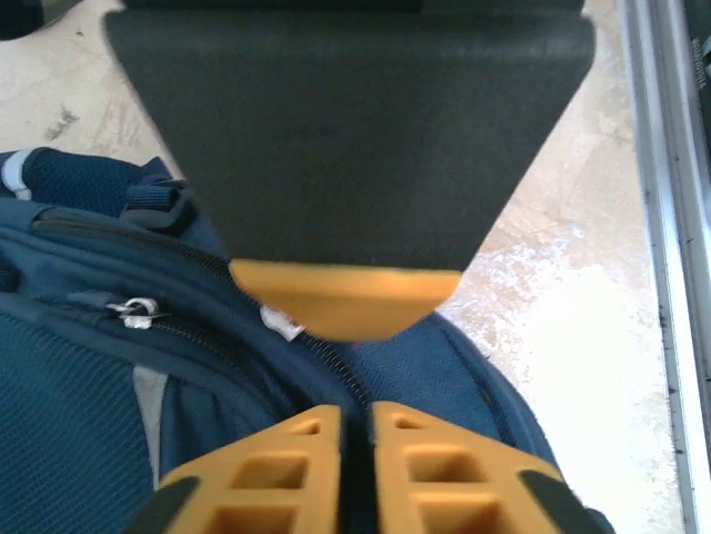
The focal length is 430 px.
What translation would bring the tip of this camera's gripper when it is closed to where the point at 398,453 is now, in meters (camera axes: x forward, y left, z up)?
(-0.025, -0.007, 0.004)

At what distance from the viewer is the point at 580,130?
30.0cm

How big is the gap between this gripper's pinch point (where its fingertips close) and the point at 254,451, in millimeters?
28

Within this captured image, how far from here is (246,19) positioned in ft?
0.142

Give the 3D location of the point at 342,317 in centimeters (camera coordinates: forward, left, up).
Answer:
(7.9, 0.1, -1.0)

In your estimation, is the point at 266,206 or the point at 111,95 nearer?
the point at 266,206

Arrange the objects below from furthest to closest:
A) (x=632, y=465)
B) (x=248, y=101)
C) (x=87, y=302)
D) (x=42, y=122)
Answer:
1. (x=42, y=122)
2. (x=632, y=465)
3. (x=87, y=302)
4. (x=248, y=101)

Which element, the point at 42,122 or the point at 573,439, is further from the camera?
the point at 42,122

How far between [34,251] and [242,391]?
0.309 ft

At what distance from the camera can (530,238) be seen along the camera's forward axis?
0.275 m

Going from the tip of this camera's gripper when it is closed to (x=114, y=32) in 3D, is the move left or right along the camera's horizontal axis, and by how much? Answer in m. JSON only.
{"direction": "left", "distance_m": 0.025}

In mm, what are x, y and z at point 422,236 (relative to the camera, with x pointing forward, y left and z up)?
(62, -10, 4)

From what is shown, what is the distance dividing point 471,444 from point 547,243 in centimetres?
23.2

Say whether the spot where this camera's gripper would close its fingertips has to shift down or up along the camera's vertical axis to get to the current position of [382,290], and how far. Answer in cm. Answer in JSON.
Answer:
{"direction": "up", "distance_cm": 3.0}

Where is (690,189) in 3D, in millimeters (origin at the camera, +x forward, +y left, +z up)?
(281, -223, 49)

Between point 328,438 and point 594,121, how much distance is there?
1.033ft

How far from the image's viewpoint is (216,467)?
6.6cm

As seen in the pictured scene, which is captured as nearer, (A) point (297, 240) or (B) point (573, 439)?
(A) point (297, 240)

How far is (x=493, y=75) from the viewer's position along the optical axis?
0.148ft

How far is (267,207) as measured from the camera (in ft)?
0.193

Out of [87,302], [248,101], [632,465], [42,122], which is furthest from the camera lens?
[42,122]

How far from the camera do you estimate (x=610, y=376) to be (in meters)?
0.242

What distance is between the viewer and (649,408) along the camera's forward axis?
9.21 inches

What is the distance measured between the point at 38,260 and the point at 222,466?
130mm

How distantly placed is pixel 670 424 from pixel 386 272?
0.818 ft

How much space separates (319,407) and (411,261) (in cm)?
3.9

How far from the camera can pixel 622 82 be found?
1.019 ft
